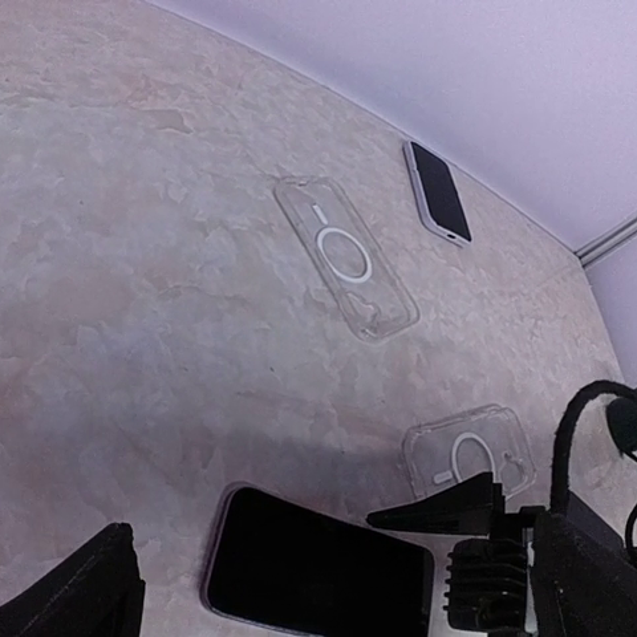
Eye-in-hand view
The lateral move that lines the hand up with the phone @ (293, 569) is 20 mm to the left.
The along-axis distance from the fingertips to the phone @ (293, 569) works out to 80 mm.
